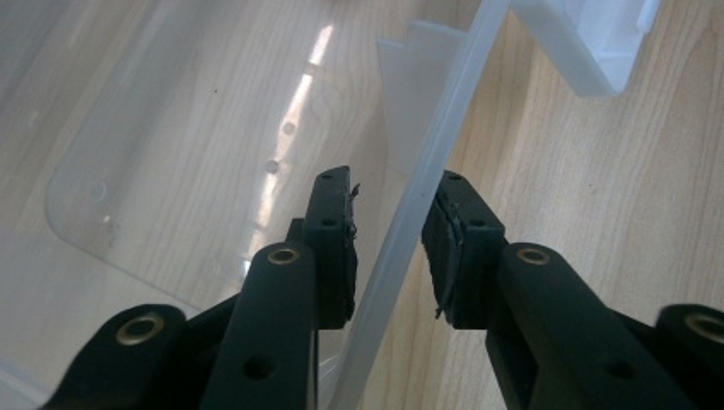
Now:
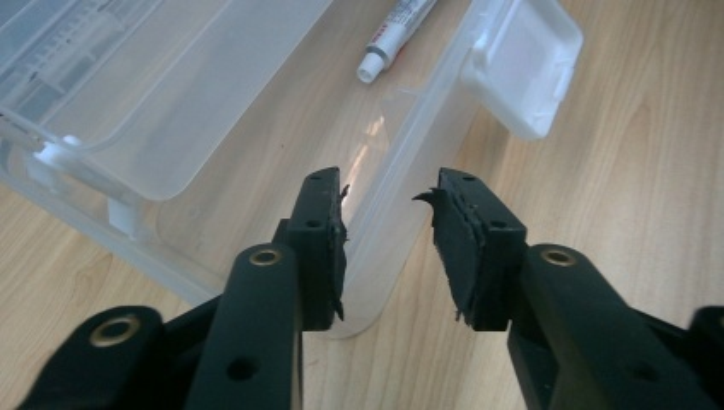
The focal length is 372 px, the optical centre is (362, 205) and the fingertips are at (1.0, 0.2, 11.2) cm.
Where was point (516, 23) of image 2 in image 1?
out of view
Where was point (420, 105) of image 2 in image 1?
[466, 53]
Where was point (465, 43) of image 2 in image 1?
out of view
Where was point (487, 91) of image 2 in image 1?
[553, 19]
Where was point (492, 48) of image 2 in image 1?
out of view
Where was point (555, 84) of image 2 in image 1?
[639, 6]
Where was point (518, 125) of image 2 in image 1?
[584, 75]
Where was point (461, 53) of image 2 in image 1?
out of view
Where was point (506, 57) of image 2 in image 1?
out of view
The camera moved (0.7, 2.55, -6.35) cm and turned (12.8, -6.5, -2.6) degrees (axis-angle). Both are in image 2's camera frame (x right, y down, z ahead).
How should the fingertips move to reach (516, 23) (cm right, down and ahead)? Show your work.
Match in image 1: out of view, so can't triangulate
Estimated depth ≈ 17.0 cm
Right of the camera = (x - centre x) × depth / focal length = (516 - 362) × 17.0 / 372 = 7.0 cm
Down from the camera = (y - centre y) × depth / focal length = (23 - 205) × 17.0 / 372 = -8.3 cm
From the fingertips = (right, down, depth) - fingertips = (7.0, -8.3, 17.0) - (1.0, 0.2, 11.2) = (6.0, -8.5, 5.8) cm
If I closed now, would that point be between the fingertips? no
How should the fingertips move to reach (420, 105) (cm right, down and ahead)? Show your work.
Match in image 1: (466, 53)
Lens distortion: small
Corrected for the turn = (466, 53) rotated by (-12.8, 6.5, 2.6) degrees = (510, 145)
Shift in x = 510 - 420 = 90 px
Pixels from centre = 510 - 362 = 148 px
Depth = (focal length × move right - pixels from centre × move ahead) / shift = (372 × 0.7 - 148 × (-6.35)) / 90 = (260.4 - (-939.8)) / 90 = 1200.2 / 90 = 13.3 cm
Right of the camera = (x - centre x) × depth / focal length = (420 - 362) × 13.3 / 372 = 2.1 cm
Down from the camera = (y - centre y) × depth / focal length = (105 - 205) × 13.3 / 372 = -3.6 cm
From the fingertips = (right, down, depth) - fingertips = (2.1, -3.6, 13.3) - (1.0, 0.2, 11.2) = (1.1, -3.8, 2.1) cm
If I closed now, would that point be between the fingertips? no
